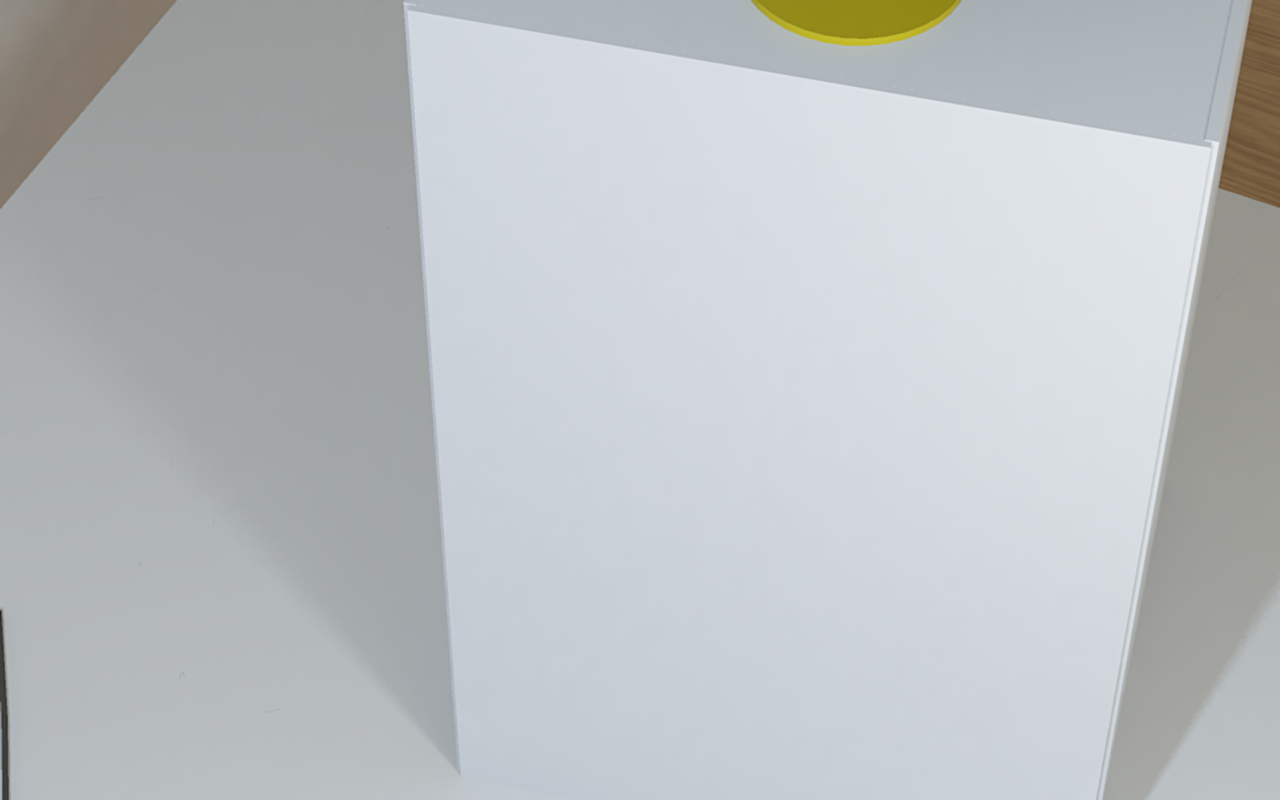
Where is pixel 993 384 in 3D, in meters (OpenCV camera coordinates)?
(0.152, -0.007, 1.469)

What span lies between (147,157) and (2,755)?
450 mm

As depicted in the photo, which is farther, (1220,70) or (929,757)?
(929,757)

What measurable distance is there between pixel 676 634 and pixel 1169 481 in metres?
0.396

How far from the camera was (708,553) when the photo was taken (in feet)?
5.267

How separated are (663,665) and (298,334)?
42.2cm

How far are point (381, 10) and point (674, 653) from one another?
66.2cm

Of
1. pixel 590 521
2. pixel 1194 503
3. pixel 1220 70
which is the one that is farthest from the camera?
pixel 1194 503

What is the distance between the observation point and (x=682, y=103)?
1390mm

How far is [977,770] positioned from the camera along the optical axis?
1681 millimetres

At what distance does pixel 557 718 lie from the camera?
1.737m

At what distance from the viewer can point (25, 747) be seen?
1.810 metres

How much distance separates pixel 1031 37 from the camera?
1.378 m

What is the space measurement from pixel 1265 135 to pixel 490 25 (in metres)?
1.836

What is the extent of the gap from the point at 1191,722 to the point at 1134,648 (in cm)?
5.5

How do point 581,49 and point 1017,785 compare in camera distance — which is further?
point 1017,785

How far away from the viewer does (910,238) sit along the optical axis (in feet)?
4.643

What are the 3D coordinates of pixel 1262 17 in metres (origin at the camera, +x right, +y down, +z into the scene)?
(0.584, -0.359, 3.210)

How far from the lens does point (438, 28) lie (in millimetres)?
1392

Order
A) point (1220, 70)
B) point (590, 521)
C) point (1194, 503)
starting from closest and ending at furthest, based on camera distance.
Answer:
point (1220, 70) → point (590, 521) → point (1194, 503)

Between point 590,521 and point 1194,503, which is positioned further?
point 1194,503

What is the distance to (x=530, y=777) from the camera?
1.783 meters

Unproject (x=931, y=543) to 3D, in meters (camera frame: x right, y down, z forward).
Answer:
(0.133, 0.065, 1.559)
